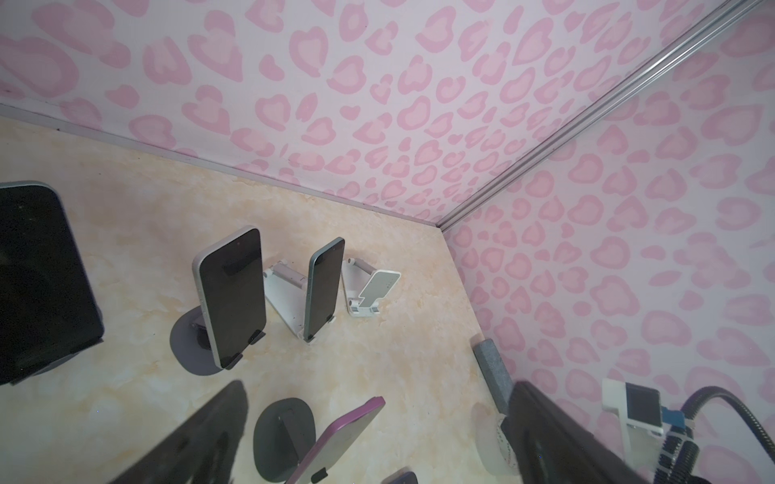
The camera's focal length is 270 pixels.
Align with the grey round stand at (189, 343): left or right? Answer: Left.
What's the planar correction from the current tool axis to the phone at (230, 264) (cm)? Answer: Left: 13.9 centimetres, down: 4.6 centimetres.
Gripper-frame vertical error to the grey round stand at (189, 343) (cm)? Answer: Down: 16.7 centimetres.
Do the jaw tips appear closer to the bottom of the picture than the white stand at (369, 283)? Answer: Yes.
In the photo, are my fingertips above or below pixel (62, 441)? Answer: Above.
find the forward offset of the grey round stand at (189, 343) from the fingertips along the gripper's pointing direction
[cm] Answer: 18.1 centimetres.
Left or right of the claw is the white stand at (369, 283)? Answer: Left.
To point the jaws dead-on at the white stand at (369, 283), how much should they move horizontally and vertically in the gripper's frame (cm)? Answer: Left: 1.6 centimetres, down: 19.0 centimetres.
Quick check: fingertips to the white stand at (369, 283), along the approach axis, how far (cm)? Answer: 33.4 centimetres.
